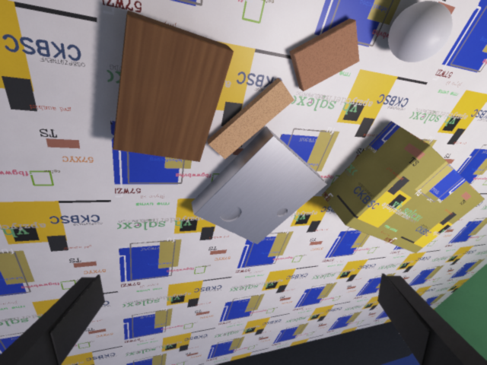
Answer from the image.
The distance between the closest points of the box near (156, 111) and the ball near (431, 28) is 166 millimetres.
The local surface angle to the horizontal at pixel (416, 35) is 49 degrees.
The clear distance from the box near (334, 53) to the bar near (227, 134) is 12 millimetres.
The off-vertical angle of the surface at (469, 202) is 90 degrees.
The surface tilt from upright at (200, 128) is 90 degrees.
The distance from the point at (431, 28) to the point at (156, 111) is 263 millimetres.
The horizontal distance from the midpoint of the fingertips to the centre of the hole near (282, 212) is 213 millimetres.
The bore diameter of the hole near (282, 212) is 17 millimetres.
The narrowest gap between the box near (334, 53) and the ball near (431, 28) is 31 millimetres.
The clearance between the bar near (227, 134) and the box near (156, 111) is 9 millimetres.
